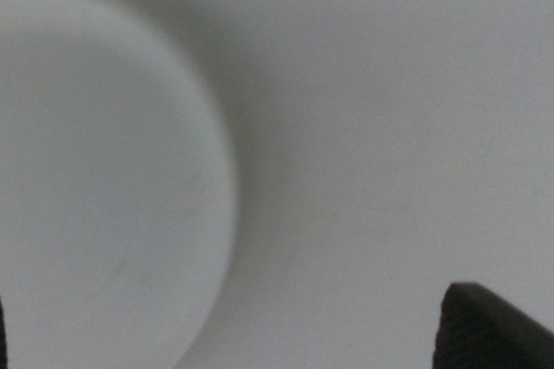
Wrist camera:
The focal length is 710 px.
- fingertip distance (the white bowl at (7,199)): 197 millimeters
